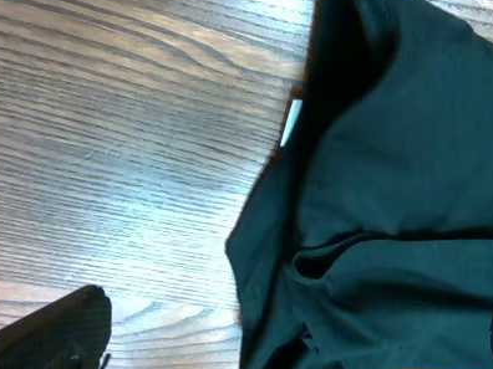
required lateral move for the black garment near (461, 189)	Right
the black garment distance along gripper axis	12.1 centimetres
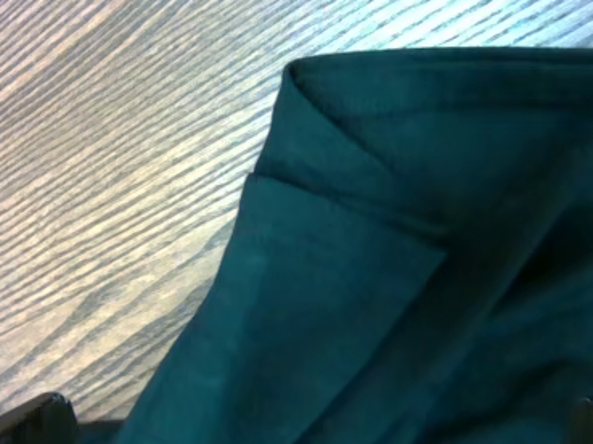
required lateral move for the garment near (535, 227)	Right
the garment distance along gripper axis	8.4 centimetres
